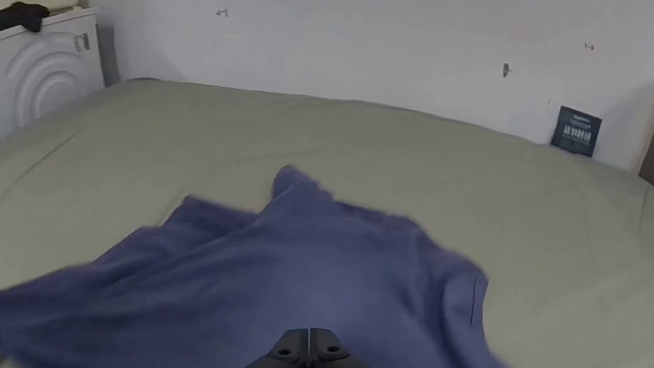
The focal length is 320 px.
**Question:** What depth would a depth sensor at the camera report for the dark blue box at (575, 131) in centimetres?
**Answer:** 80.8 centimetres

